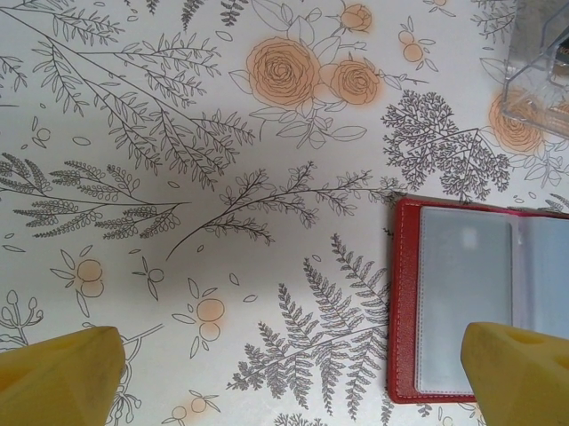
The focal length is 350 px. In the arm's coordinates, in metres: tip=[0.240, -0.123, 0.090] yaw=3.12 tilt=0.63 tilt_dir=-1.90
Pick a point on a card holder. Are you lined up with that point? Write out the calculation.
Card holder: at (449, 302)
Going straight down, the gripper lands at: (259, 307)
Error right in the image ~ 0.099 m
Error up in the image ~ -0.001 m
Image right, in the arm's axes = (cos(yaw), sin(yaw)) = (cos(3.12), sin(3.12)) = (-1.000, 0.022)
Image up, in the arm's axes = (-sin(yaw), cos(yaw)) = (-0.022, -1.000)
Move = error right * image right + error up * image up = 0.099 * (-1.000, 0.022) + (-0.001) * (-0.022, -1.000) = (-0.099, 0.003) m
New position = tip + move = (0.240, -0.123) + (-0.099, 0.003) = (0.141, -0.120) m
Length of the move = sqrt((-0.099)**2 + 0.003**2) = 0.099 m
Lined up (within 0.02 m)? 0.099 >= 0.02, so no
